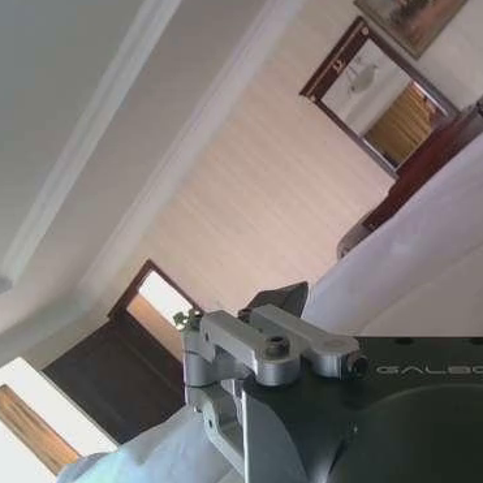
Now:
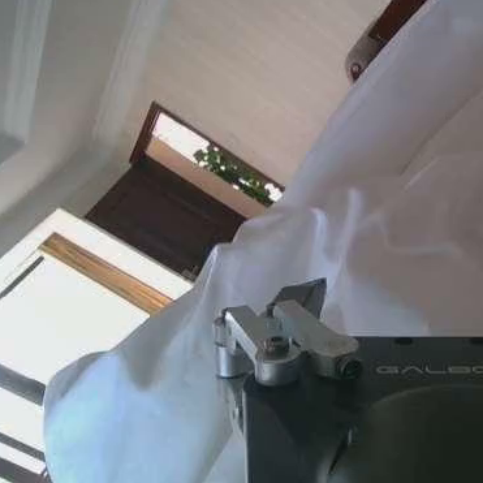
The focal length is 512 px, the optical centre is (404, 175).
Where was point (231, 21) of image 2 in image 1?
[240, 195]
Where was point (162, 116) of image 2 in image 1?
[153, 274]
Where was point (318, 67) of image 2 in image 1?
[312, 246]
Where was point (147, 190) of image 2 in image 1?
[117, 348]
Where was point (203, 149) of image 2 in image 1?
[184, 312]
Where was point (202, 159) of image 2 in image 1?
[181, 322]
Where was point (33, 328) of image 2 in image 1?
out of view
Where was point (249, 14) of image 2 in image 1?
[257, 192]
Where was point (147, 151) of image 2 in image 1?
[128, 308]
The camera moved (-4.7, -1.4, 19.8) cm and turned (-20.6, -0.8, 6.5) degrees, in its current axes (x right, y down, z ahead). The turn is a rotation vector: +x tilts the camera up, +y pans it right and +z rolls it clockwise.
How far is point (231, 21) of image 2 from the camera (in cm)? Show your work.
In image 1: (240, 195)
Lens distortion: small
Corrected for the turn = (240, 195) rotated by (20.6, 0.8, -6.5) degrees = (233, 25)
Parallax in y = 25 − 21 = 4 px, too small to triangulate
Estimated depth ≈ 384.1 cm
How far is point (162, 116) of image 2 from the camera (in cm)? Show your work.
In image 1: (153, 274)
Lens distortion: small
Corrected for the turn = (153, 274) rotated by (20.6, 0.8, -6.5) degrees = (167, 115)
Parallax in x = 167 − 162 = 5 px, too small to triangulate
Estimated depth ≈ 466.7 cm
